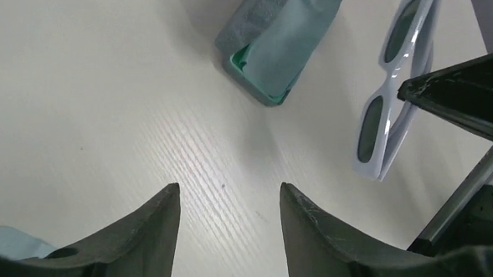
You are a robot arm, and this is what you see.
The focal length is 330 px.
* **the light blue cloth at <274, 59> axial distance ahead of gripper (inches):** 7
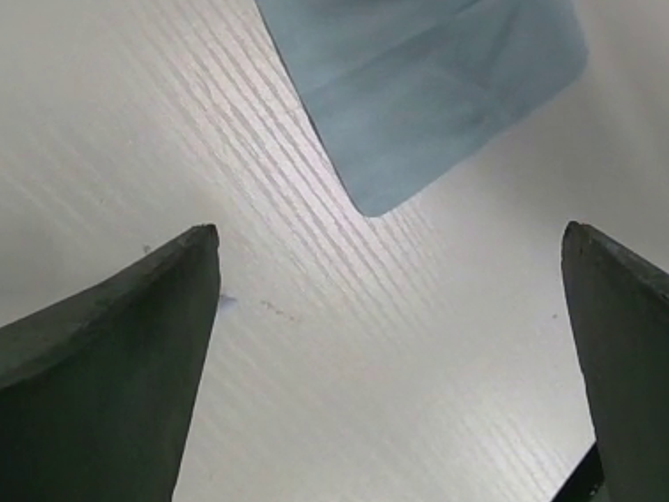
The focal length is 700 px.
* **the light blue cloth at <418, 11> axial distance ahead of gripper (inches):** 5
